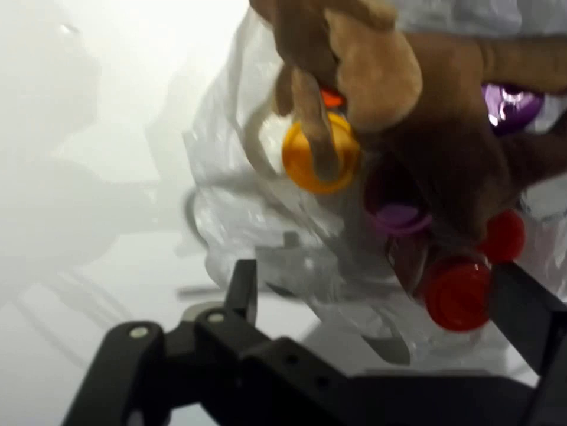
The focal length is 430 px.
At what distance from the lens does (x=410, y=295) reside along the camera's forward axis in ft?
0.911

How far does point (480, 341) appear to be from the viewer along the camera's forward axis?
0.340 meters

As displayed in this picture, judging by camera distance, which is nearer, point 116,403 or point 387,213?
point 116,403

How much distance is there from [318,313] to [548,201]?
189 mm

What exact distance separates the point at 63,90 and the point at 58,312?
19.2cm

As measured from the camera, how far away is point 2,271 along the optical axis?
1.233ft

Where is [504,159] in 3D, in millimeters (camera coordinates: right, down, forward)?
(105, -25, 203)

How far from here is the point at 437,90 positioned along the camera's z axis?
0.606 feet

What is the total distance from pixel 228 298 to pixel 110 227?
263mm

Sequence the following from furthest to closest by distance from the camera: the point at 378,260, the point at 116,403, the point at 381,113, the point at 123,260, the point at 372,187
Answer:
the point at 123,260, the point at 378,260, the point at 372,187, the point at 381,113, the point at 116,403

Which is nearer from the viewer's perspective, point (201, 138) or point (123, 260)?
point (201, 138)

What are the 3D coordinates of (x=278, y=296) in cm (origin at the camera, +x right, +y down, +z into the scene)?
(-0.4, 7.2, 37.3)

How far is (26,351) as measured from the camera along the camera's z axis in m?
0.400

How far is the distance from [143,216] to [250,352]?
0.932 ft

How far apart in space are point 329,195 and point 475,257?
0.327ft

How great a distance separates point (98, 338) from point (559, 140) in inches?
15.00

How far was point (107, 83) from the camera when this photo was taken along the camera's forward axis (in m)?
0.321

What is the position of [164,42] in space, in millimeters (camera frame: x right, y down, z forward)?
(-84, -121, 310)

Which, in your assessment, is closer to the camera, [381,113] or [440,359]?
[381,113]

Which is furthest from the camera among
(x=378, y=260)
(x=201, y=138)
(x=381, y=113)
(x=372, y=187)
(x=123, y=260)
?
(x=123, y=260)

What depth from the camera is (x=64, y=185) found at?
0.348 metres

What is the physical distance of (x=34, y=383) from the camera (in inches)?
16.09

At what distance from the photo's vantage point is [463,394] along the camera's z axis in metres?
0.089
